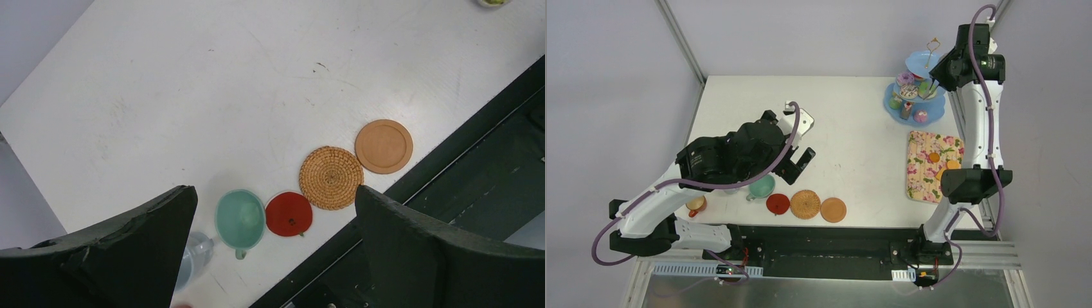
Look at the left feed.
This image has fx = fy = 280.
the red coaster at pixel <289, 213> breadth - 8.3 centimeters
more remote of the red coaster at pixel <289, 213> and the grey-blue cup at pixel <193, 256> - the red coaster
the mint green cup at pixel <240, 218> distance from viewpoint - 50.1 centimeters
